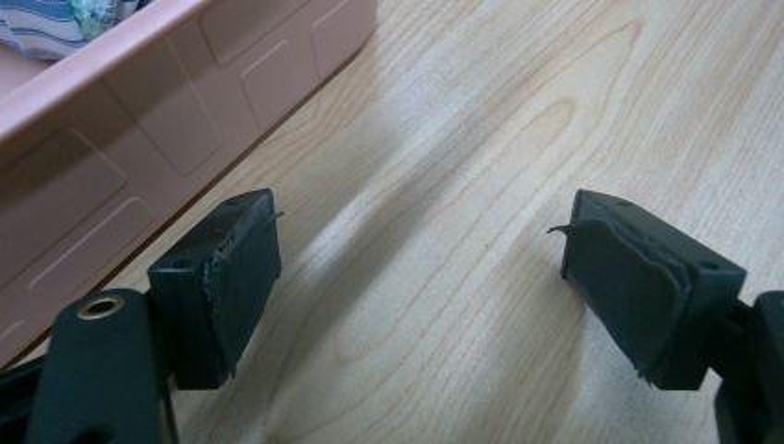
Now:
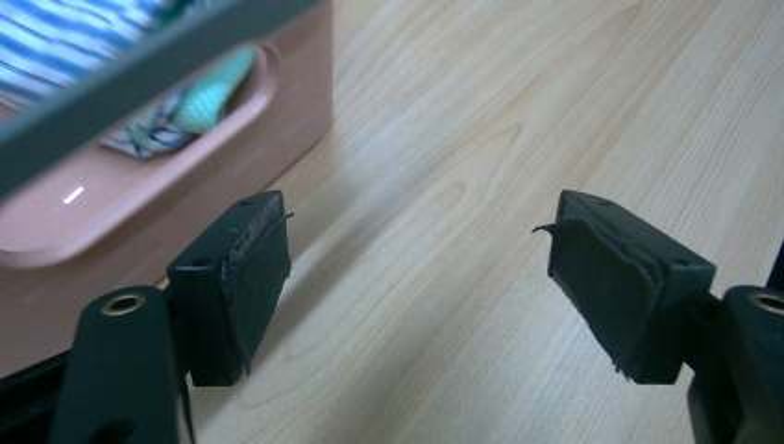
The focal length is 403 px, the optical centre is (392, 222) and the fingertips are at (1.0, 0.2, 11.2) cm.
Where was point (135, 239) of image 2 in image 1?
[81, 171]
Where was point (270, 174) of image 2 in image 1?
[298, 93]
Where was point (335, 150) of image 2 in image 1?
[384, 63]
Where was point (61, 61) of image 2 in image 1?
out of view
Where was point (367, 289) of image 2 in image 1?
[450, 252]
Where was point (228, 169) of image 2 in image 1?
[229, 62]
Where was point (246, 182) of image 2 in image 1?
[260, 94]
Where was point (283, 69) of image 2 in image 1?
out of view
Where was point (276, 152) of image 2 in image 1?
[303, 51]
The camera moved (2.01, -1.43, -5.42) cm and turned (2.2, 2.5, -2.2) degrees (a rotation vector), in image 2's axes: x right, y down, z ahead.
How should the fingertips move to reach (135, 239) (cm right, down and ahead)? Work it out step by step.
In image 1: (81, 171)
Lens distortion: small
Without the rotation = (81, 171) rotated by (-2.2, -2.5, 2.2) degrees = (56, 173)
Disparity in x = 56 - 135 = -79 px
Pixels from centre = 56 - 392 = -336 px
Depth = (focal length · move right - pixels from centre · move ahead) / disparity = (403 · 2.01 - (-336) · (-5.42)) / (-79) = (810.03 - 1821.12) / (-79) = -1011.09 / (-79) = 12.8 cm
Right of the camera = (x - centre x) · depth / focal length = (135 - 392) · 12.8 / 403 = -8.2 cm
Down from the camera = (y - centre y) · depth / focal length = (239 - 222) · 12.8 / 403 = 0.5 cm
From the fingertips = (right, down, depth) - fingertips = (-8.2, 0.5, 12.8) - (1.0, 0.2, 11.2) = (-9.2, 0.3, 1.6) cm
Between the fingers? no
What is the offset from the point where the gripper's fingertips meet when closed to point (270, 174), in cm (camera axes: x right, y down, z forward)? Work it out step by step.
In image 1: (298, 93)
Lens distortion: small
Without the rotation = (298, 93) rotated by (-2.2, -2.5, 2.2) degrees = (285, 105)
Disparity in y = 105 - 174 = -69 px
Pixels from centre = 105 - 222 = -117 px
Depth = (focal length · move down - pixels from centre · move ahead) / disparity = (403 · (-1.43) - (-117) · (-5.42)) / (-69) = (-576.29 - 634.14) / (-69) = -1210.43 / (-69) = 17.5 cm
Right of the camera = (x - centre x) · depth / focal length = (270 - 392) · 17.5 / 403 = -5.3 cm
Down from the camera = (y - centre y) · depth / focal length = (174 - 222) · 17.5 / 403 = -2.1 cm
From the fingertips = (right, down, depth) - fingertips = (-5.3, -2.1, 17.5) - (1.0, 0.2, 11.2) = (-6.3, -2.3, 6.3) cm
Between the fingers? no
